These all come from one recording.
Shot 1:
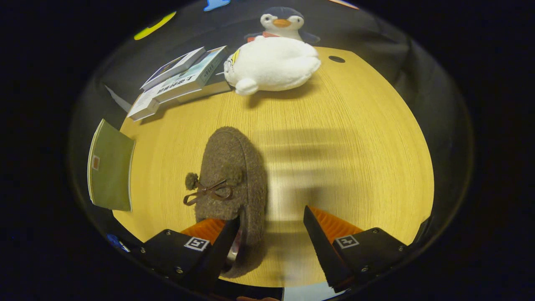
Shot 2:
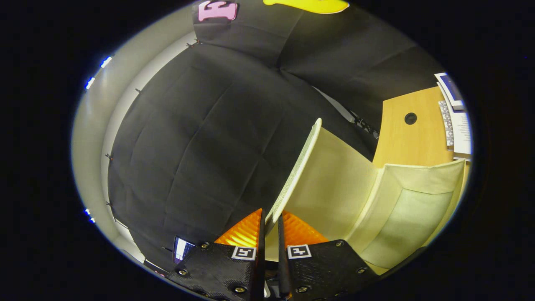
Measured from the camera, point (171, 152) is 61.7 cm away.
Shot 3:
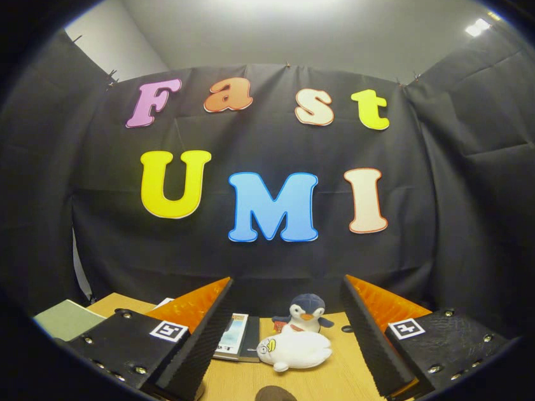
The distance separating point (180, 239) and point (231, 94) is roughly 82.7 cm.
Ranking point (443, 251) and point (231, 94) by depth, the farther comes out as point (231, 94).
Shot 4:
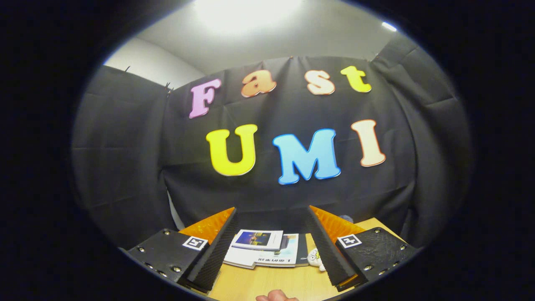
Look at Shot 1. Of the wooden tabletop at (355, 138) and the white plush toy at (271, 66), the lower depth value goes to the white plush toy.
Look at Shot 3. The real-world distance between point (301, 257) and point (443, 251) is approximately 67.8 cm.
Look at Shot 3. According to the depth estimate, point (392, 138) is 86.3 cm from the camera.
